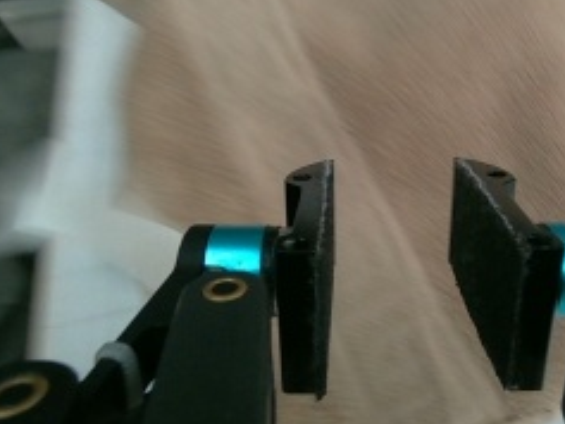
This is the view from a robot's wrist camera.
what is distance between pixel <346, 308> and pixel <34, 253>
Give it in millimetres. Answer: 224 millimetres
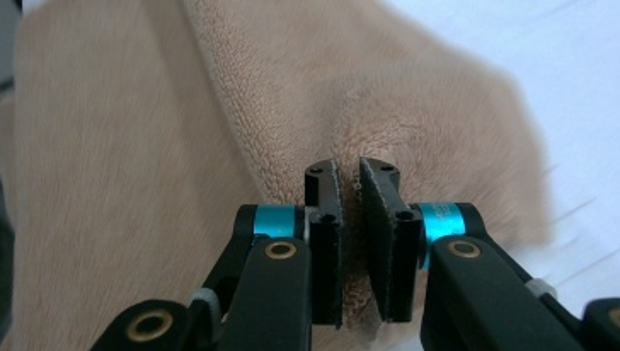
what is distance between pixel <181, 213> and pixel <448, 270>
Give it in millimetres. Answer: 150 millimetres
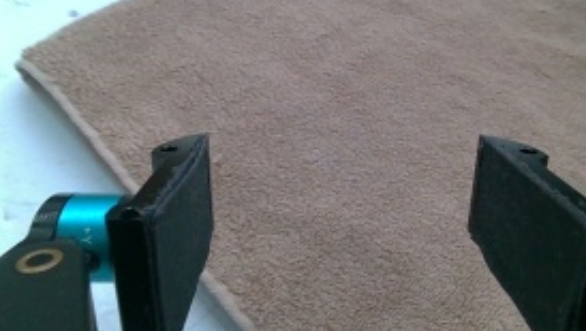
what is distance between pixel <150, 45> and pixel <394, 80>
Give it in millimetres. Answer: 132 millimetres
